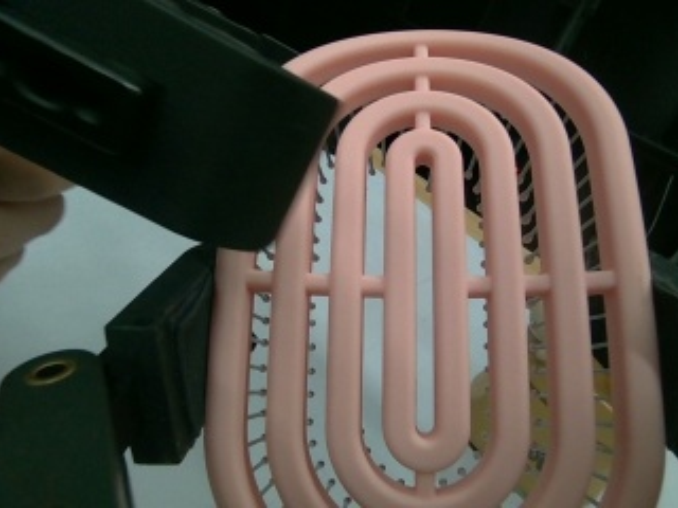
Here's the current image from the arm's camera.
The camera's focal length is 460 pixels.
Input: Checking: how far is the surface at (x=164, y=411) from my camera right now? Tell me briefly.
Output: Around 0.062 metres.
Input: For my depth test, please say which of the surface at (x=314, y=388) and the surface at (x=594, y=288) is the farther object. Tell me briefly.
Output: the surface at (x=314, y=388)
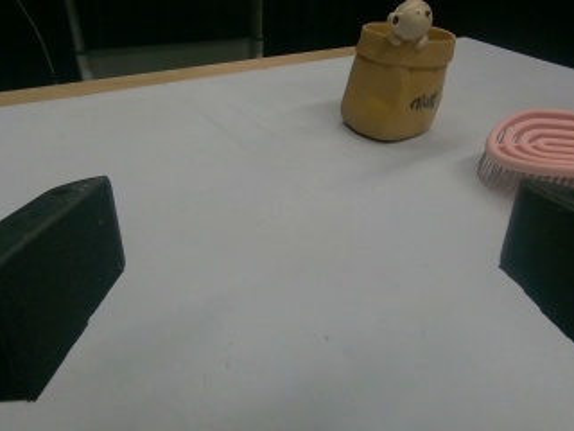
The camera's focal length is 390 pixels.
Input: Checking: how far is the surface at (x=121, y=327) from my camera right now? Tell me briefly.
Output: Around 0.163 metres.
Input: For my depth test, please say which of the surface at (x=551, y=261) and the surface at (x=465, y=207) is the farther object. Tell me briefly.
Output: the surface at (x=465, y=207)
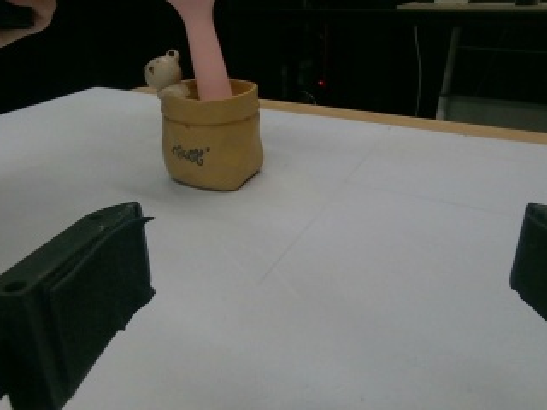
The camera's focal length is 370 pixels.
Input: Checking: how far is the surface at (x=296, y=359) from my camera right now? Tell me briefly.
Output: Around 0.169 metres.
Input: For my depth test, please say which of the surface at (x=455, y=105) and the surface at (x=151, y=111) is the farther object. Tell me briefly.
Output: the surface at (x=455, y=105)
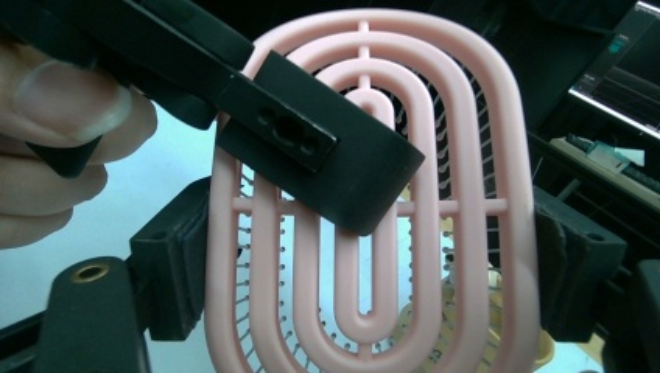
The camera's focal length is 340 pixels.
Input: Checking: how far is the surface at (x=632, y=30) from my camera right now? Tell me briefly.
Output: Around 1.191 metres.
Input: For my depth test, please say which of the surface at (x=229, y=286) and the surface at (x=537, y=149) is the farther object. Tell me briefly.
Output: the surface at (x=537, y=149)
